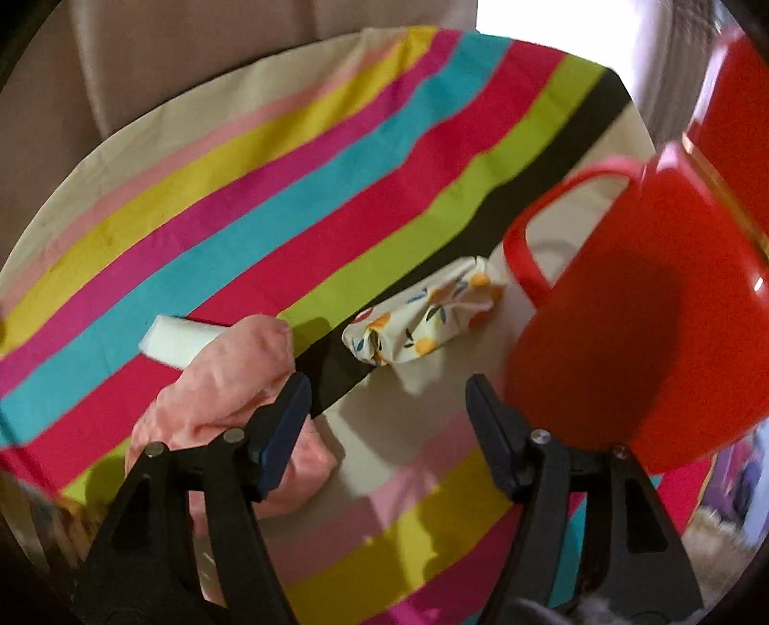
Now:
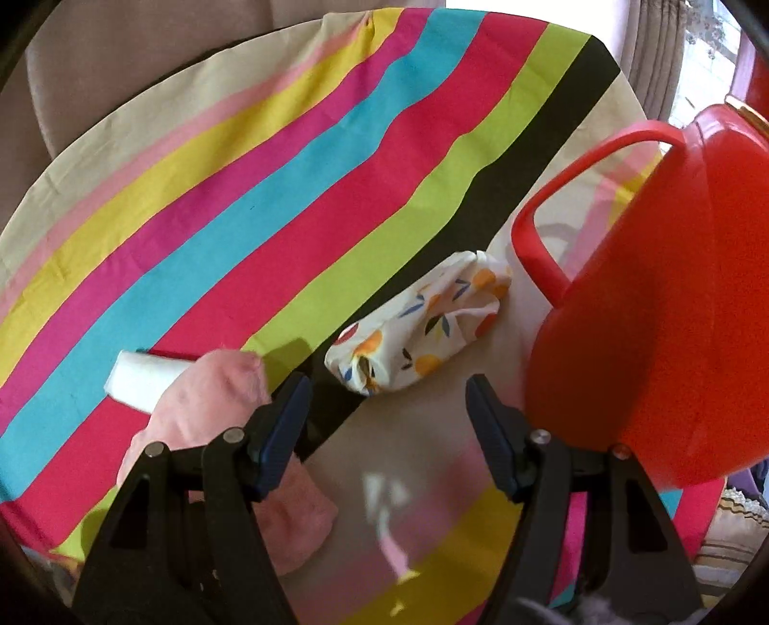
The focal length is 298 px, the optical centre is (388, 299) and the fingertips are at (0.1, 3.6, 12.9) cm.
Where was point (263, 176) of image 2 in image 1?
[300, 175]
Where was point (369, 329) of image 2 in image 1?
[380, 312]
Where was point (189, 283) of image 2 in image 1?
[225, 264]
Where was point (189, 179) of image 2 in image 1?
[233, 171]
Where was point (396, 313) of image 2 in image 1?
[403, 301]
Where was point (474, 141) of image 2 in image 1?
[490, 161]
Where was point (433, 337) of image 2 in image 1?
[432, 324]
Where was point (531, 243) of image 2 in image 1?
[521, 253]
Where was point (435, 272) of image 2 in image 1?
[440, 272]
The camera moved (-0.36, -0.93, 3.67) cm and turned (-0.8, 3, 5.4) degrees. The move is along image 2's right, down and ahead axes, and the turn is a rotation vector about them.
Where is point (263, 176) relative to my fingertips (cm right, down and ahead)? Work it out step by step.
Same point in image 1: (300, 175)
Lens distortion: too large to triangulate
Depth by eye ≈ 25.8 cm
Right of the camera ≈ -12.4 cm
Down from the camera ≈ -12.1 cm
Offset = (right, down, depth) − fingertips = (-12.4, -12.1, 25.8) − (0.1, 3.6, 12.9) = (-12.5, -15.7, 12.9) cm
Would closing now pinch that exact spot? no
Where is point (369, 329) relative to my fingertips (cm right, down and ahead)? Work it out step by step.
Same point in image 1: (380, 312)
Lens distortion: small
With the camera's turn undone = (380, 312) rotated by (0.8, -3, -5.4) degrees = (365, 309)
Shift in y = 309 − 329 = -20 px
Pixels from centre = 309 − 299 = 10 px
Depth = (focal length × move down − pixels from centre × move ahead) / shift = (298 × (-0.93) − 10 × 3.67) / (-20) = (-277.14 − 36.7) / (-20) = -313.84 / (-20) = 15.7 cm
Right of the camera = (x − centre x) × depth / focal length = (369 − 388) × 15.7 / 298 = -1.0 cm
Down from the camera = (y − centre y) × depth / focal length = (329 − 299) × 15.7 / 298 = 1.6 cm
Offset = (right, down, depth) − fingertips = (-1.0, 1.6, 15.7) − (0.1, 3.6, 12.9) = (-1.1, -2.0, 2.8) cm
Would closing now pinch that exact spot? no
